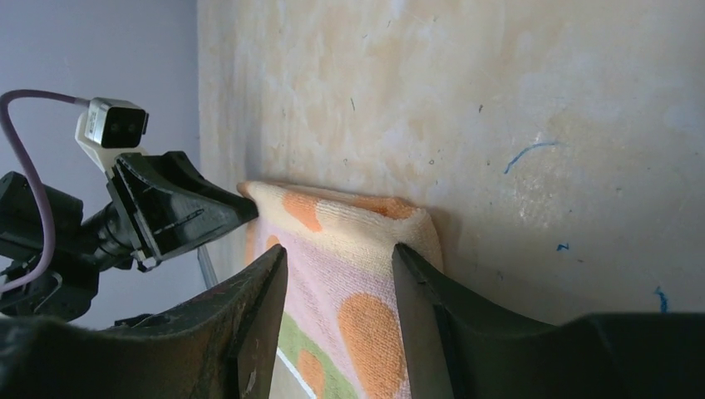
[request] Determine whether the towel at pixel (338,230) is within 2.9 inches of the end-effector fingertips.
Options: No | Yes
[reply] Yes
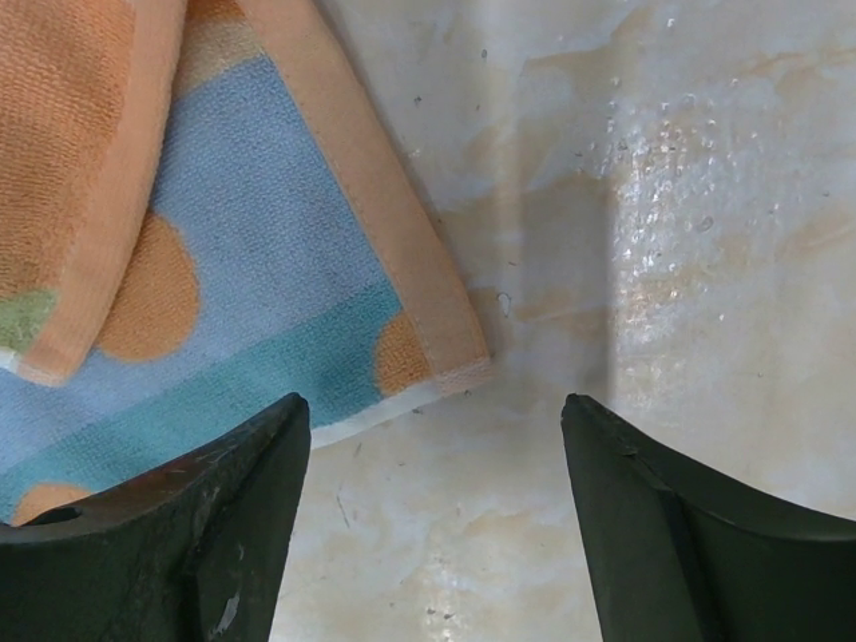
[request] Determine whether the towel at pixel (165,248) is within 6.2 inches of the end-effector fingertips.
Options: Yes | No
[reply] Yes
